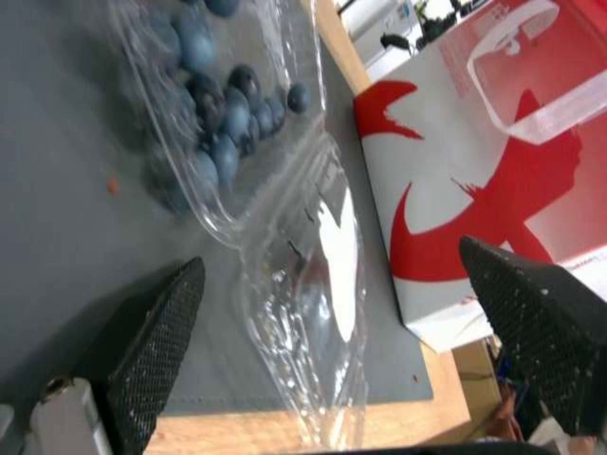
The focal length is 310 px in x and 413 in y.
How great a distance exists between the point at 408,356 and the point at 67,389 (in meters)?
0.352

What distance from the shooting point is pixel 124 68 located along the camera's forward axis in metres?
0.129

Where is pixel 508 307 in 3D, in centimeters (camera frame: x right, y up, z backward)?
(6.6, -1.7, -9.9)

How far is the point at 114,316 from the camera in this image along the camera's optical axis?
0.281 feet

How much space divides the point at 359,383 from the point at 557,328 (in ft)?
0.534

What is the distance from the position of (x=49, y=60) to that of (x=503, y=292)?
162 mm

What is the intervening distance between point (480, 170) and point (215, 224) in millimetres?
331

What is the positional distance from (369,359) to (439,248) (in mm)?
162

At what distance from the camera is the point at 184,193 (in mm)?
130

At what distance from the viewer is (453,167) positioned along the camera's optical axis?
37.7cm

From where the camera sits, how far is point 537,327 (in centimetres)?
8.6

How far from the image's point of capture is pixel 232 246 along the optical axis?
6.06 inches

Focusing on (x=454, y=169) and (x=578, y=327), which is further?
(x=454, y=169)

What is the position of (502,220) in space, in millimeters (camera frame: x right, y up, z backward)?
(216, 13, -334)

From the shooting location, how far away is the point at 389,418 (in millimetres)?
265

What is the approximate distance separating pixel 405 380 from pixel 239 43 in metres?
0.290

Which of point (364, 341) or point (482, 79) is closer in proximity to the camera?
point (364, 341)

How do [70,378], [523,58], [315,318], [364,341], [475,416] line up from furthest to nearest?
[475,416], [523,58], [364,341], [315,318], [70,378]

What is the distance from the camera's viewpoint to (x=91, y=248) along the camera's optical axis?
98mm

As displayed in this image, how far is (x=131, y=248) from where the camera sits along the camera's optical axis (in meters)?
0.109

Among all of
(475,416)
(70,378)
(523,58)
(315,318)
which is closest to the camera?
(70,378)

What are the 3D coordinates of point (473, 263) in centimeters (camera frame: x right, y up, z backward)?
(6.5, -0.8, -11.8)

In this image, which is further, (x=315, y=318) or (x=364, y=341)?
(x=364, y=341)
